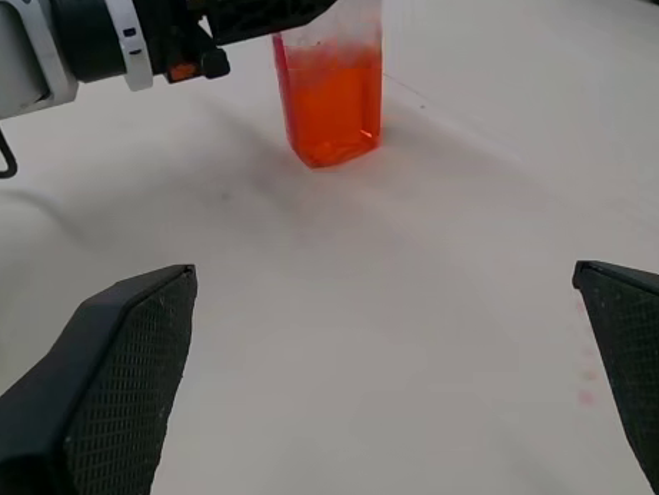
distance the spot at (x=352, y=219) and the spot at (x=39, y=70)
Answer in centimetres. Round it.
Approximately 17 centimetres.
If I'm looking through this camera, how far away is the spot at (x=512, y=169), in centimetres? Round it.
I'd say 34 centimetres.
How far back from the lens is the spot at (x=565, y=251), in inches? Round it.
Roughly 11 inches.
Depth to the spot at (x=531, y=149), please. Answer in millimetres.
352 millimetres, roughly.
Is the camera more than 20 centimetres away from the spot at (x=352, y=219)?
Yep
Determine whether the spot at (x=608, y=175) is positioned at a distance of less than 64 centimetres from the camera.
Yep
